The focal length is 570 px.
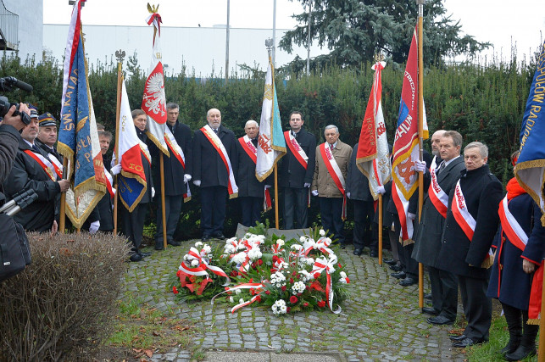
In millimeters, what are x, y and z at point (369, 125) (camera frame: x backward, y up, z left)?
(-8875, 857, -1516)

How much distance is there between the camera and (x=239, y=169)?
9867 mm

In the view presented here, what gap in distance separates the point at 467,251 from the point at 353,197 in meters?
3.55

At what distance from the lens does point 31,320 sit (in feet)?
13.0

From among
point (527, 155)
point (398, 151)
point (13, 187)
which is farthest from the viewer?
point (398, 151)

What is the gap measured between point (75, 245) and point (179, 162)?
5.36 metres

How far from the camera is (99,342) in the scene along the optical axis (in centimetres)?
427

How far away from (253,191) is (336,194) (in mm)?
1427

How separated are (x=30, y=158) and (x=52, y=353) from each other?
8.07 feet

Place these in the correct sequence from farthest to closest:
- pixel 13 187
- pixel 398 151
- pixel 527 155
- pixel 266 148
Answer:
1. pixel 266 148
2. pixel 398 151
3. pixel 13 187
4. pixel 527 155

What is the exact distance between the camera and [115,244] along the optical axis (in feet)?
14.6

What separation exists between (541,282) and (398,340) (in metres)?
1.59

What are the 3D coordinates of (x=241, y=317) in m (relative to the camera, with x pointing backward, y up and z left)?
(-5.96, -1.43, 0.33)

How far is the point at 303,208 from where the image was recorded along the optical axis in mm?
9812

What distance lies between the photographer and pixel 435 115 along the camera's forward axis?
9320mm

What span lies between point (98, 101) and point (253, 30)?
2454 centimetres

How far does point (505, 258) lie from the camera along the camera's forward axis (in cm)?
503

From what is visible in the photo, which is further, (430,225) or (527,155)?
(430,225)

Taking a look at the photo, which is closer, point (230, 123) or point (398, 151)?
point (398, 151)

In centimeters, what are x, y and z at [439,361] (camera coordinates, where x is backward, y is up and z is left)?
(-518, -164, -151)

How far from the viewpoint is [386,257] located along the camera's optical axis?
30.3 feet

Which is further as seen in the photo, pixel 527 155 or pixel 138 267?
pixel 138 267

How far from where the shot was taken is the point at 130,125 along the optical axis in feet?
27.6
